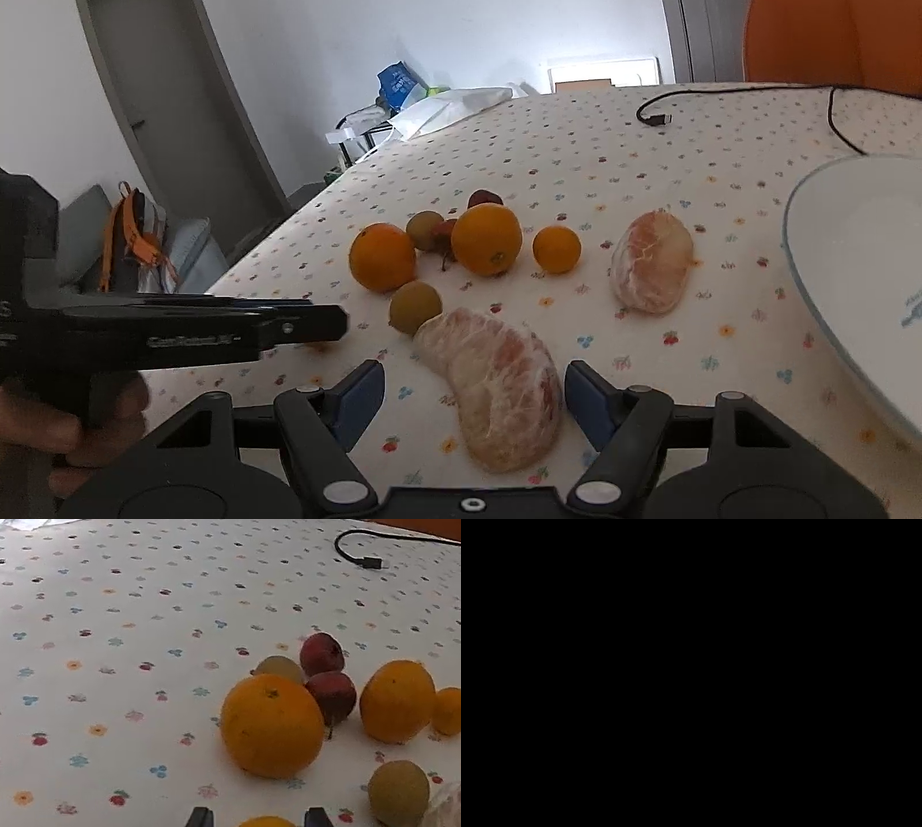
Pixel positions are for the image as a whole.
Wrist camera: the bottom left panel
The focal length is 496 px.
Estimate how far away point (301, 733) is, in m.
0.189
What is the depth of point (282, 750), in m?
0.187
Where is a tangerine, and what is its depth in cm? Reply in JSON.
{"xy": [452, 712], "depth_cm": 24.1}
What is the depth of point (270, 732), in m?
0.186
